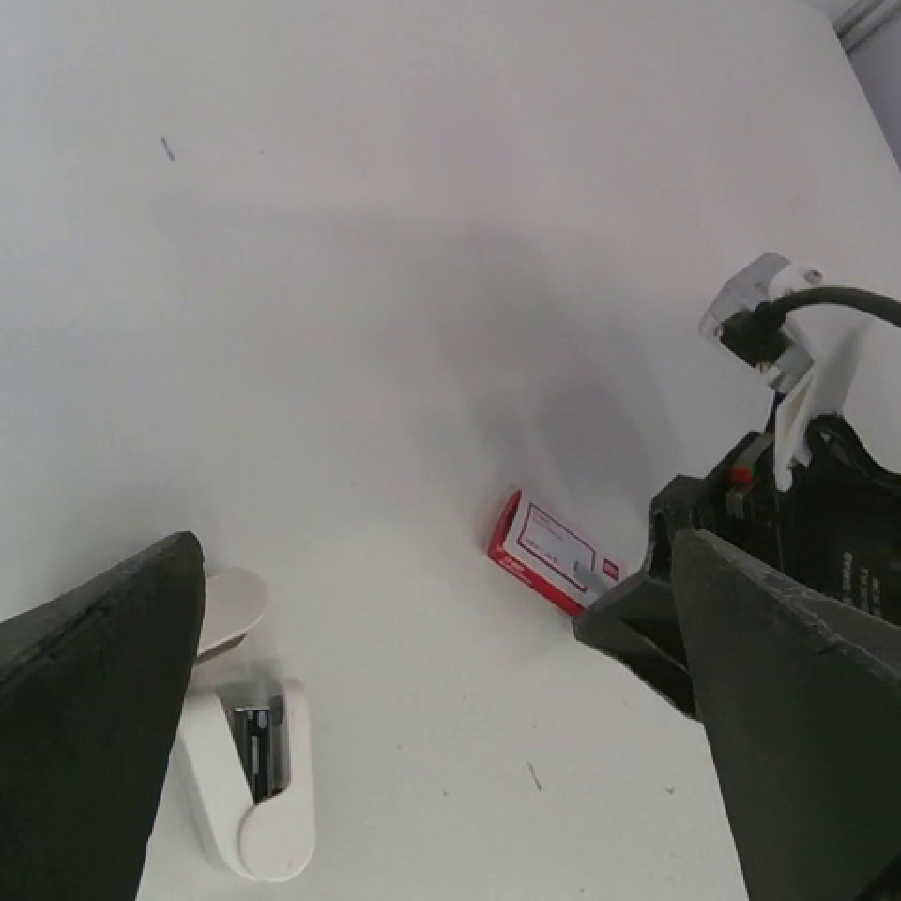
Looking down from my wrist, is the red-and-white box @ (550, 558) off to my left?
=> Nope
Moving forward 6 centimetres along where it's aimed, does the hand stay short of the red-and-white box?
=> Yep
